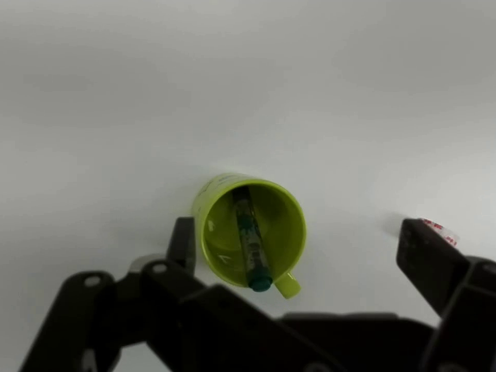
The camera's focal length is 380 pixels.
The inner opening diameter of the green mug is 79 mm.
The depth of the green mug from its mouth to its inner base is 87 mm.
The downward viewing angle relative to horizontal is 77 deg.
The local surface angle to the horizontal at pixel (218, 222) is 4 deg.
